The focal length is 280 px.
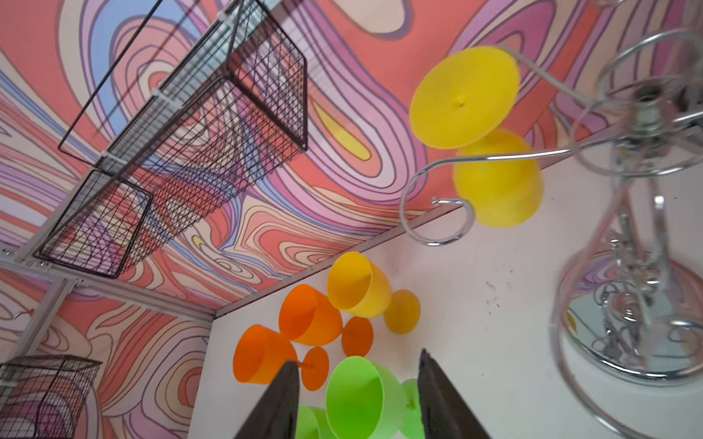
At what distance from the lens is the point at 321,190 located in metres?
0.567

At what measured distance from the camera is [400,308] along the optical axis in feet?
1.729

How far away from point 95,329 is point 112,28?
69.2cm

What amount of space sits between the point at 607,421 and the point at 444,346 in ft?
0.643

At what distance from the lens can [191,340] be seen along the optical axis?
2.912 ft

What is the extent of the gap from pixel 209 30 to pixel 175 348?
849 mm

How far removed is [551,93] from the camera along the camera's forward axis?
42.6 centimetres

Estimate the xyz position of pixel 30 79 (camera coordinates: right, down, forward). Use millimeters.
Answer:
(-440, -181, 386)

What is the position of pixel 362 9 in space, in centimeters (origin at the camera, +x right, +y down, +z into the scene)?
(1.4, -24.0, 34.0)

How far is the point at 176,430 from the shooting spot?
775mm

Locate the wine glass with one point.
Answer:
(497, 181)

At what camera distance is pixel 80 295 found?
71.2cm

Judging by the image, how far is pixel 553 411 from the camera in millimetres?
348

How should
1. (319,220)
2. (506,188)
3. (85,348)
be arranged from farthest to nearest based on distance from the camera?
(85,348) > (319,220) > (506,188)

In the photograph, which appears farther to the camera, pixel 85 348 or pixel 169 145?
pixel 85 348

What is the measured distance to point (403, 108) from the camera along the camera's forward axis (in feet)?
1.445

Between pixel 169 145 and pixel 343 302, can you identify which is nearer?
pixel 343 302

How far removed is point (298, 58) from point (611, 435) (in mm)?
557
